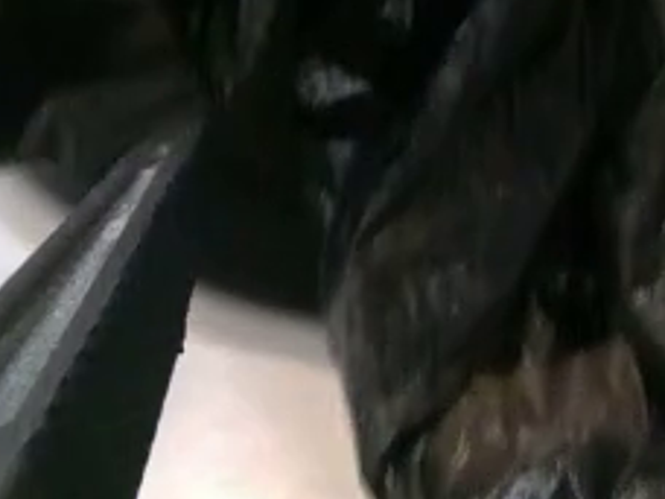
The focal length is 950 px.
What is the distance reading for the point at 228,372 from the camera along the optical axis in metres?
0.447

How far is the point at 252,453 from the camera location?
0.447 m

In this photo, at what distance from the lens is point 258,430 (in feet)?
1.464

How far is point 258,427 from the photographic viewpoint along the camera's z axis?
446 millimetres

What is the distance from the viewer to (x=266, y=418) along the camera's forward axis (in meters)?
0.446
